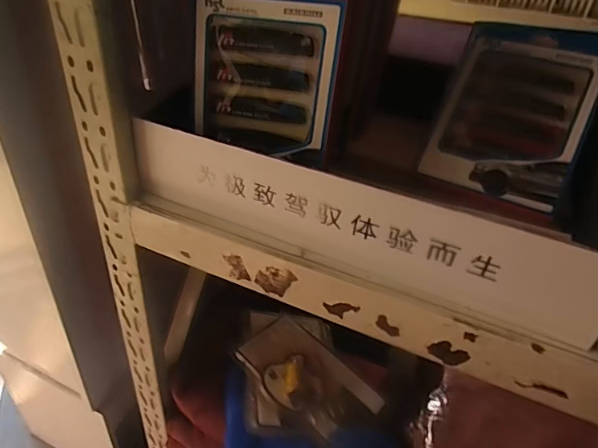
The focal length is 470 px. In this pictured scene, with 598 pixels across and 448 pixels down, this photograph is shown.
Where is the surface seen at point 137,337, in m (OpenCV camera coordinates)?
(-0.208, 0.145, 0.587)

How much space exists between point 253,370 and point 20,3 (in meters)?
0.514

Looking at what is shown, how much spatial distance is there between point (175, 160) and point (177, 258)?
0.099 metres

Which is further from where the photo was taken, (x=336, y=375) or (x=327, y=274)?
(x=336, y=375)

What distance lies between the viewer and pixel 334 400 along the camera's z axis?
659 mm

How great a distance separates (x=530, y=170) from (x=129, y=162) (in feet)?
1.238

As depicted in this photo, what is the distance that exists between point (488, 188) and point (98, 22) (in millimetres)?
377

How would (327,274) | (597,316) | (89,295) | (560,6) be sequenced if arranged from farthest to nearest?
1. (560,6)
2. (89,295)
3. (327,274)
4. (597,316)

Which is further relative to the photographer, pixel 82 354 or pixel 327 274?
pixel 82 354

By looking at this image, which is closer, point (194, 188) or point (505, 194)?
point (194, 188)

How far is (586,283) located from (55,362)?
3.489 feet

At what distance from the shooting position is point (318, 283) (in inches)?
15.88

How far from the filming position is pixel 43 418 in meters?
0.964

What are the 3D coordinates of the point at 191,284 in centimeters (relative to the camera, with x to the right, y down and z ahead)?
(-16.6, 9.3, 71.0)

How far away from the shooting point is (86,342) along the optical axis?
0.672m

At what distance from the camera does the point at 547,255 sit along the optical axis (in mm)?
333

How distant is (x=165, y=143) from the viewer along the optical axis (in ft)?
1.363

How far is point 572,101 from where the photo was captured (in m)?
0.491

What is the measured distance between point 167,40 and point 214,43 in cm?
12.4

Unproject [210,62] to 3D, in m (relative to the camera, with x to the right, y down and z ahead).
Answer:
(-0.080, -0.145, 0.411)

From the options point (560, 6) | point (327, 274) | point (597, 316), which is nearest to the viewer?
point (597, 316)

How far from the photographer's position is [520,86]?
508 mm

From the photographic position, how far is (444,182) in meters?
0.482
